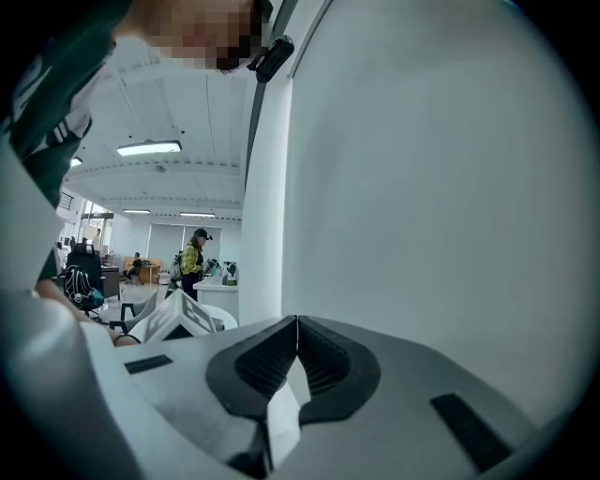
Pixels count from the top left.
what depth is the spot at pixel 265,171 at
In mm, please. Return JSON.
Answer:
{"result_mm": 606}
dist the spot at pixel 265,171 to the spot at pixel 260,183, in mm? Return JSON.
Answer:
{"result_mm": 70}
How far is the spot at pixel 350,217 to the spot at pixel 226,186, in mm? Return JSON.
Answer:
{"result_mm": 3380}
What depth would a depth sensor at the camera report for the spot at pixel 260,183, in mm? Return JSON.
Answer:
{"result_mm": 592}
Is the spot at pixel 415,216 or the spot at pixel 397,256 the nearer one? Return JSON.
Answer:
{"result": "spot at pixel 415,216"}
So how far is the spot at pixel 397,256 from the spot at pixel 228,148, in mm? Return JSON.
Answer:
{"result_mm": 2559}
